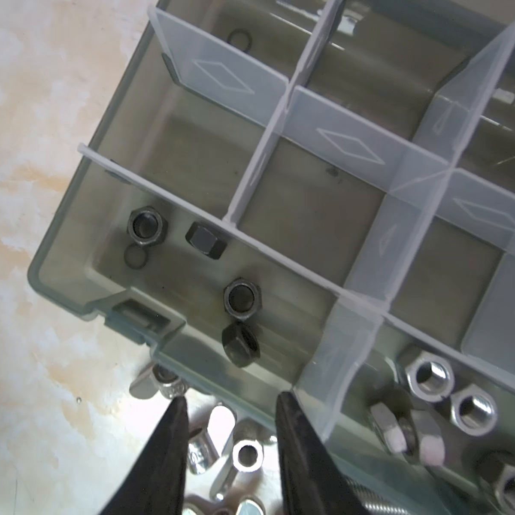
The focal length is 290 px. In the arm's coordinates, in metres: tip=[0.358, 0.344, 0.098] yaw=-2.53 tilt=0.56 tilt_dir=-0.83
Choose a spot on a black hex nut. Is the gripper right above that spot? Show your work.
Black hex nut: at (241, 346)
Spot straight below the gripper: (244, 363)
Offset right in the picture: about -0.002 m
Offset up in the picture: about 0.009 m
Picture right, in the arm's axes = (cos(yaw), sin(yaw)) = (cos(-2.53), sin(-2.53)) = (-0.819, -0.574)
Picture up, in the arm's axes = (-sin(yaw), cos(yaw)) = (0.574, -0.819)
Move = offset right * picture right + offset up * picture up = -0.002 * (-0.819, -0.574) + 0.009 * (0.574, -0.819) = (0.007, -0.006) m
Goal = tip + move = (0.358, 0.344) + (0.007, -0.006) = (0.365, 0.338) m
Length of the move = sqrt(0.007^2 + (-0.006)^2) = 0.009 m
Lined up (within 0.02 m)? 0.009 < 0.02, so yes
